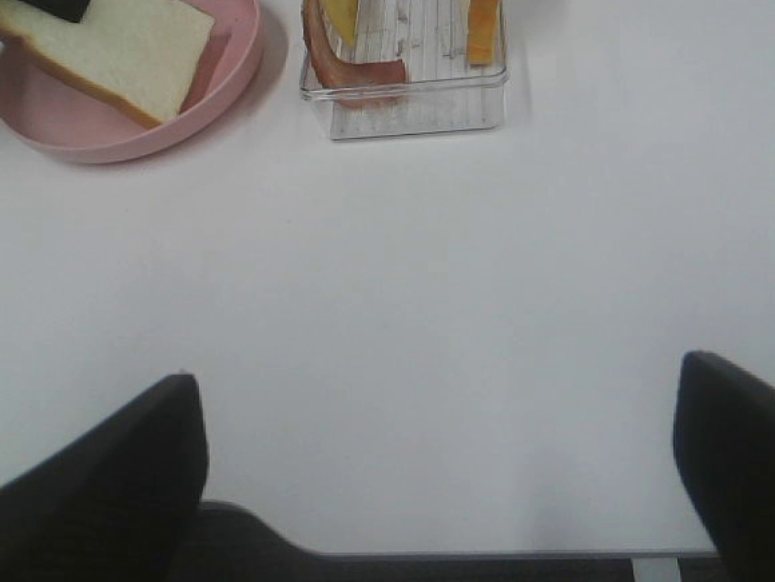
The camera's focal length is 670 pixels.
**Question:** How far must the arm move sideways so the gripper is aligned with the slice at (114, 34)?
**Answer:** Probably 20.4 centimeters to the left.

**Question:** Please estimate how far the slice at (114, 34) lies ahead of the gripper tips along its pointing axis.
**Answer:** 37.9 centimeters more.

